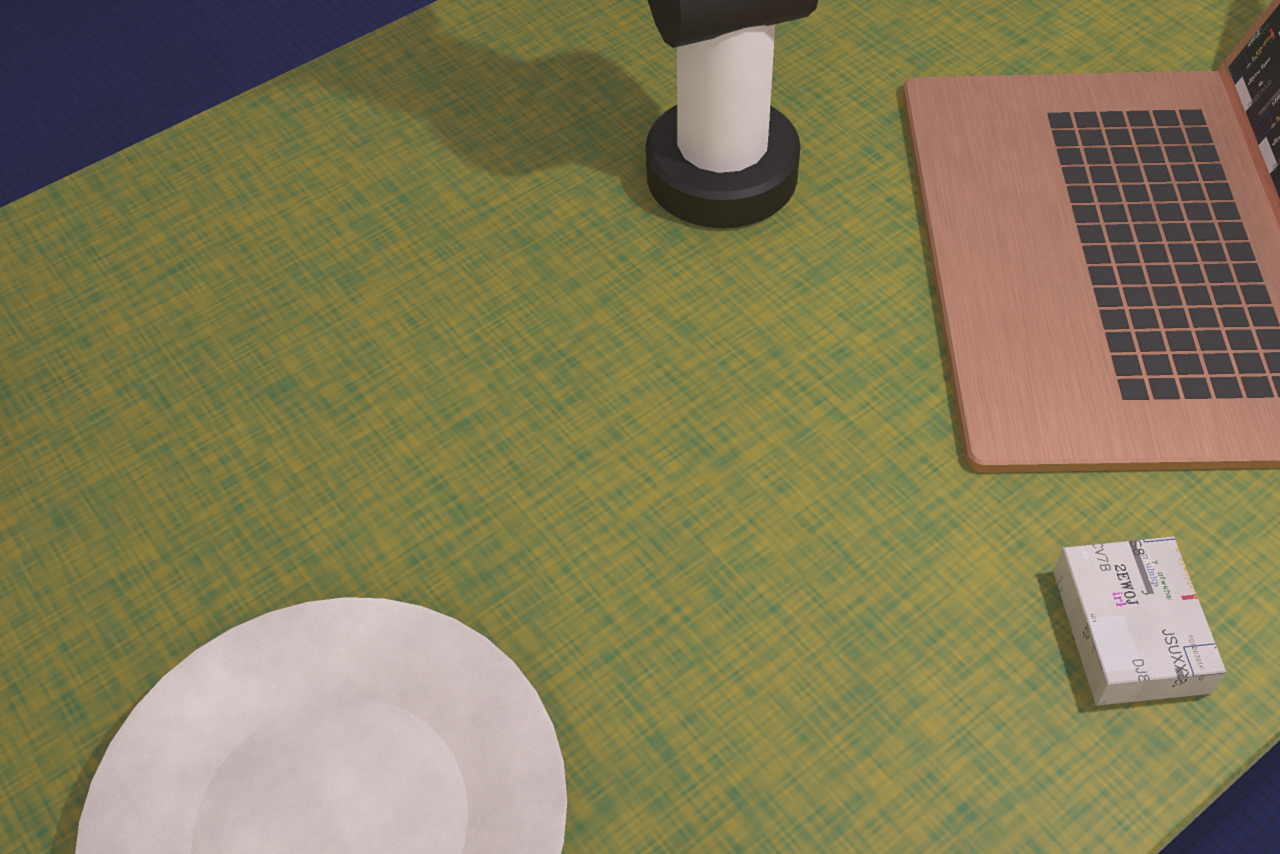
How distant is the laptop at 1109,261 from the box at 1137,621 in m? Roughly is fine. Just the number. 0.28
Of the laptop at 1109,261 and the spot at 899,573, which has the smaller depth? spot at 899,573
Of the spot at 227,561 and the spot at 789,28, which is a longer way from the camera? spot at 789,28
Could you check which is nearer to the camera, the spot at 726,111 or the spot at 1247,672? spot at 1247,672
